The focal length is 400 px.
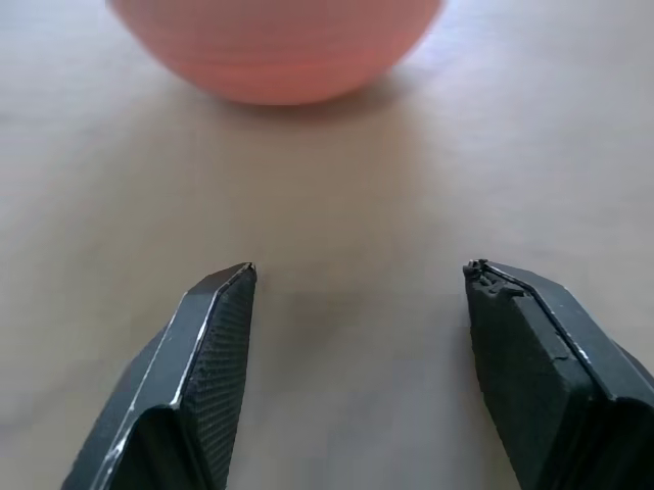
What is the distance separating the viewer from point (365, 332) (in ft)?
0.317

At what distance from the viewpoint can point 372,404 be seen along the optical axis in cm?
8.9

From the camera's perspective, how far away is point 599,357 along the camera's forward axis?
0.061 m

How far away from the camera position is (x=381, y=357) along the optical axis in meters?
0.093

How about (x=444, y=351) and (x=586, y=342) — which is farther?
(x=444, y=351)

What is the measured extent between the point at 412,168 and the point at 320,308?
0.177 ft

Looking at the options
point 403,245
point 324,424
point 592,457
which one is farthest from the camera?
point 403,245

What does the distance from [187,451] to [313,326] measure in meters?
0.043

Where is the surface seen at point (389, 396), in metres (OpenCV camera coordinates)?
(0.015, 0.032, 0.089)

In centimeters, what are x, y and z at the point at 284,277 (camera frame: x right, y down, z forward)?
(-0.9, 0.7, 10.6)

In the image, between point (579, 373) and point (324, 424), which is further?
point (324, 424)

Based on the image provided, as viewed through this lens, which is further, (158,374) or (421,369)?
(421,369)

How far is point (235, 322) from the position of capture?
0.084 metres

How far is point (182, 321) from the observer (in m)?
0.071

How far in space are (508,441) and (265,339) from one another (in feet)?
0.179

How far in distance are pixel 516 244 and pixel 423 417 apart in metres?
0.052

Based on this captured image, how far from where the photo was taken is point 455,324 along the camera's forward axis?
97mm

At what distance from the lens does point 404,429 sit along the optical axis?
0.086 m

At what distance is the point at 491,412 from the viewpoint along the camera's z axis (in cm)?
8.3

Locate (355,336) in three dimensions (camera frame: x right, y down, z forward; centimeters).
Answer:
(0.8, 2.0, 9.6)

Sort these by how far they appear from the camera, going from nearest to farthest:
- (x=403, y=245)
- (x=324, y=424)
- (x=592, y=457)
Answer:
(x=592, y=457)
(x=324, y=424)
(x=403, y=245)

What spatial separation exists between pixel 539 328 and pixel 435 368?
30 millimetres
